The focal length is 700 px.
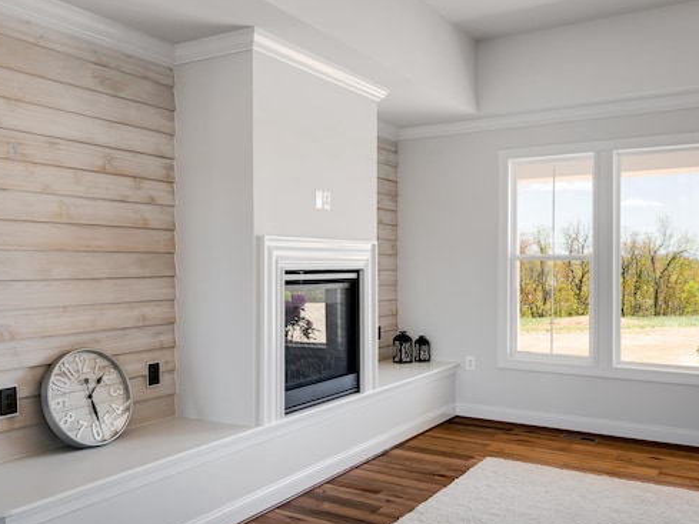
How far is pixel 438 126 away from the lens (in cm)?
570

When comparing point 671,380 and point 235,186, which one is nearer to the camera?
point 235,186

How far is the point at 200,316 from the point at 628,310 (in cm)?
315

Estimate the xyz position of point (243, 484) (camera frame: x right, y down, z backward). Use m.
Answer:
(-0.51, 1.08, -3.34)

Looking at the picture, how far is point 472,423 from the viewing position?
17.7 feet

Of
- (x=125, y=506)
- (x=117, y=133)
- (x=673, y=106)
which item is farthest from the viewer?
(x=673, y=106)

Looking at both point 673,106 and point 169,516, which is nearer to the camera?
point 169,516

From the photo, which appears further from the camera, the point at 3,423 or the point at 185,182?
the point at 185,182

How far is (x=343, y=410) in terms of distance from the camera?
414 centimetres

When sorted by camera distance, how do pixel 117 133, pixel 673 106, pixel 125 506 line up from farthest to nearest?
pixel 673 106
pixel 117 133
pixel 125 506

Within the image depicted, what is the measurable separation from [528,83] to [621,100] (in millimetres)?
646

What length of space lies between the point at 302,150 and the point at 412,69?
1.00m

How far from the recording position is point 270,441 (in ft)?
11.6

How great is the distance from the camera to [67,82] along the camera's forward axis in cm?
313

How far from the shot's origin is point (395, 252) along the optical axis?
19.3ft

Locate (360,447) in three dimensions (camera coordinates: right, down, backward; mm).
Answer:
(70, 1152, -4310)

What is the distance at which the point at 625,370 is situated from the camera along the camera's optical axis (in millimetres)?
5009

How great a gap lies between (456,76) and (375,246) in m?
1.41

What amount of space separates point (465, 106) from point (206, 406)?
292cm

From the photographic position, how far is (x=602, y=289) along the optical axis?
509cm

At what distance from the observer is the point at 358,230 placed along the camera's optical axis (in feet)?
14.3

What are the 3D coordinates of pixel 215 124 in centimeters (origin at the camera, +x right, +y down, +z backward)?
(-70, -71, -357)

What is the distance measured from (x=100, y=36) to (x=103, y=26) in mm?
50
